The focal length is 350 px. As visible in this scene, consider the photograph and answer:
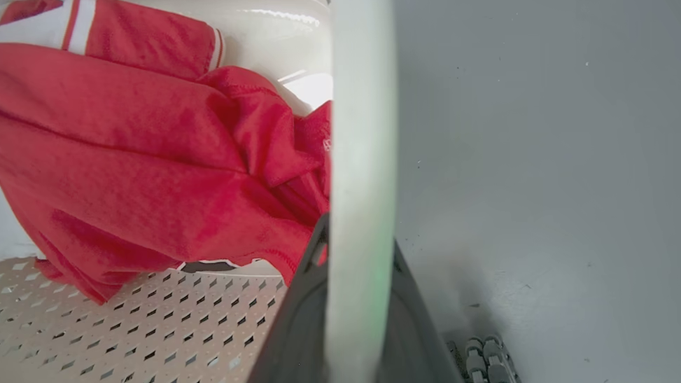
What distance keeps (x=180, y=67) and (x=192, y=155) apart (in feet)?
0.22

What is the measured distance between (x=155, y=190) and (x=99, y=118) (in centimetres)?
5.1

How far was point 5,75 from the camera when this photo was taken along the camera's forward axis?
0.634ft

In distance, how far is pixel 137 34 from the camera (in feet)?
0.71

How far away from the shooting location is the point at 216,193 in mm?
199

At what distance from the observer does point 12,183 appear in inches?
7.69

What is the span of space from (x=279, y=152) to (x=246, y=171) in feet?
0.08

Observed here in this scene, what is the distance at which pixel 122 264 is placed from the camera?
21.4cm

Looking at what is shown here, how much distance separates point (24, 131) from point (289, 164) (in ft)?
0.48

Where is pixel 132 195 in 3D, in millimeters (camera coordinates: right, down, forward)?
(-116, 2, 192)

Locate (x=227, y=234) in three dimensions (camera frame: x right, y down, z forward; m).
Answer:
(-0.066, 0.025, 0.200)

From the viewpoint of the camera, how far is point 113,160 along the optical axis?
190mm

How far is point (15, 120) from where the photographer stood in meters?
0.19

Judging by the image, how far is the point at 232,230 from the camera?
20.0 cm

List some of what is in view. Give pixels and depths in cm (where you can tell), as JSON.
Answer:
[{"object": "garment", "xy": [110, 135], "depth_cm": 19.5}, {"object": "perforated basket wall", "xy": [110, 345]}]
